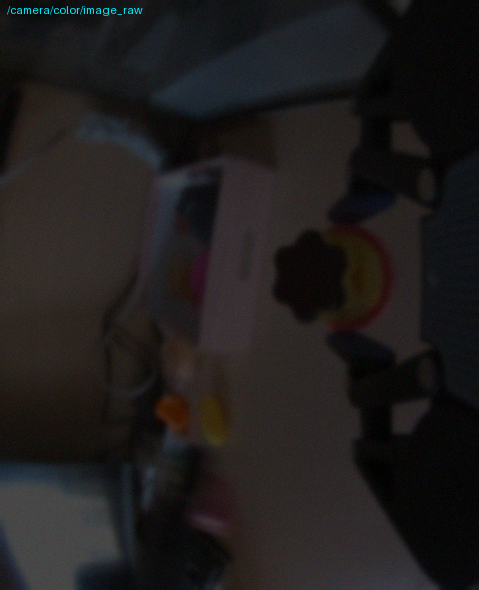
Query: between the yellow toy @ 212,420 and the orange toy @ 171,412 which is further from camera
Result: The orange toy is further away.
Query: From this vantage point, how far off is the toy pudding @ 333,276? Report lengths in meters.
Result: The toy pudding @ 333,276 sits about 0.112 metres away.
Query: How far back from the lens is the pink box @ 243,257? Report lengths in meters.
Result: Somewhere near 0.329 metres.
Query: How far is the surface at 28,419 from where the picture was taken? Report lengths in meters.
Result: The surface at 28,419 sits about 0.460 metres away.
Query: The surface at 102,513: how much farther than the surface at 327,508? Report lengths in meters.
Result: It's 0.178 metres deeper.
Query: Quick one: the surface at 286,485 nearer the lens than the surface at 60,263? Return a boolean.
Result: true
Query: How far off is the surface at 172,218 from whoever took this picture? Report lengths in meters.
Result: Maybe 0.468 metres.
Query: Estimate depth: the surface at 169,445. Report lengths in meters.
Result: Around 0.491 metres.
